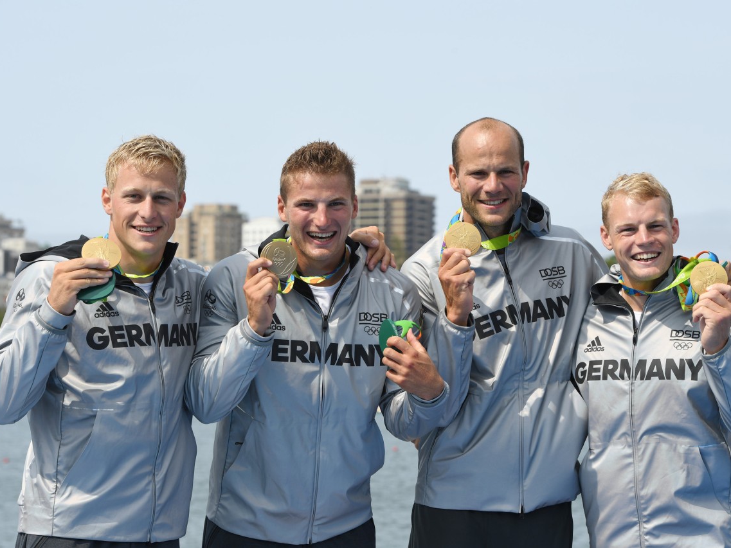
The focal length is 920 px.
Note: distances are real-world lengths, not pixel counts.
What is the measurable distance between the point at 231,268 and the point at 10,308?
3.76 feet

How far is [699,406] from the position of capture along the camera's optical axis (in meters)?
4.91

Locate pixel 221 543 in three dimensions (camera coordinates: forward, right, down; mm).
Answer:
(4942, -773, 1451)

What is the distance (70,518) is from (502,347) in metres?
2.50

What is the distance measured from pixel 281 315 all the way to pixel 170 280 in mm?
631

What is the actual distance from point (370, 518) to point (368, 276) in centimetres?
137

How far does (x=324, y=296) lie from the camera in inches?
201

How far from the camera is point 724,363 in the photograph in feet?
15.2

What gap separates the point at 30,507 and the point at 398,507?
90.6 ft

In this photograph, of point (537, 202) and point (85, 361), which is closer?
point (85, 361)

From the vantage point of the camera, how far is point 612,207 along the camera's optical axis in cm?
523

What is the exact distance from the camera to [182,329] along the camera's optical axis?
4.92m

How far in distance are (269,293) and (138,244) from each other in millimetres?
760

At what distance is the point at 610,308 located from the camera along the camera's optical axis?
17.3 ft

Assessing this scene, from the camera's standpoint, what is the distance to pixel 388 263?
5.32 meters

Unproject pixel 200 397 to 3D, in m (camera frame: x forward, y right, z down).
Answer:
(4.74, -0.85, 0.64)

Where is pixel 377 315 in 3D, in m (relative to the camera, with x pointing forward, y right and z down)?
(5.11, 0.06, 0.23)

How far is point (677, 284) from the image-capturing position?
498 cm

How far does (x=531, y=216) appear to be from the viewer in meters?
5.49
